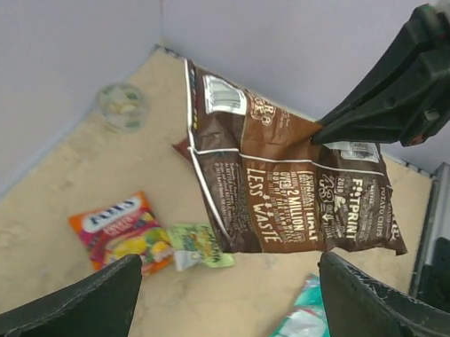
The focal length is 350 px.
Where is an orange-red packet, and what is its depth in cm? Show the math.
Location: (118, 230)
Opposite edges: (90, 257), (156, 220)
Size in the image = √((156 - 90)² + (257 - 220)²) = 76 px
Physical size ≈ 11.5 cm
Distance from the camera = focal length × physical size / size in the image = 350 × 11.5 / 76 = 53.0 cm
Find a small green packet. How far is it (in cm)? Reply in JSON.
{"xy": [193, 240], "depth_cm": 57.1}
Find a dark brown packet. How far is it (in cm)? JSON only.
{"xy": [268, 203], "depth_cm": 28.6}
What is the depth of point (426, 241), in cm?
67.5
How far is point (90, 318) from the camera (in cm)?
9.9
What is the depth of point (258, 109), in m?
0.28
